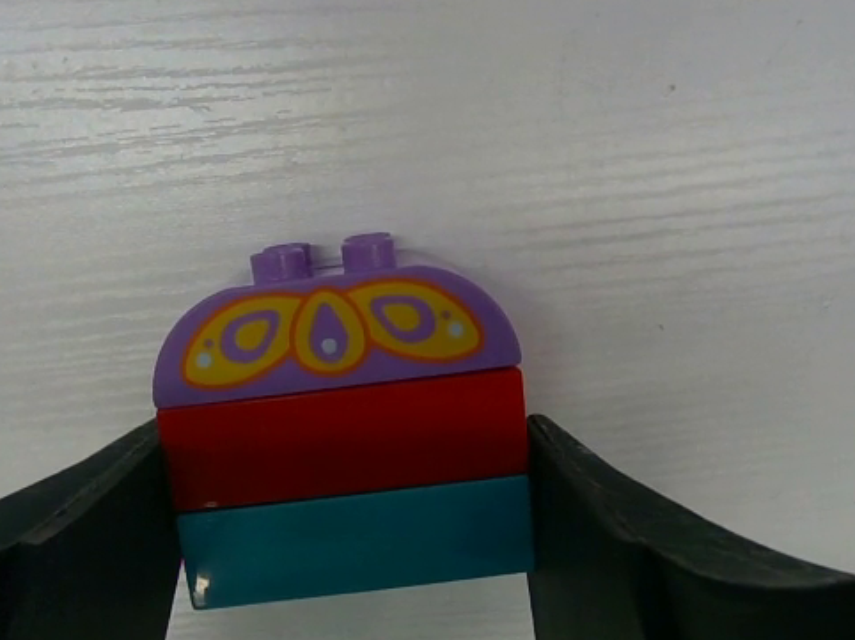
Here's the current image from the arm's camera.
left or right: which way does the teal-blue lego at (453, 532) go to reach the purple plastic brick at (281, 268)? left
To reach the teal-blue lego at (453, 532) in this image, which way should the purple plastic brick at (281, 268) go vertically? down
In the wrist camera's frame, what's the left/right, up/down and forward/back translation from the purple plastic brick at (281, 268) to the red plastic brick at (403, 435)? right: 22 mm; down: 29 mm; back: 12 mm
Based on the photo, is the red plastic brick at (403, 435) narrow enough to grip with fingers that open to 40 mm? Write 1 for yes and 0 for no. 1
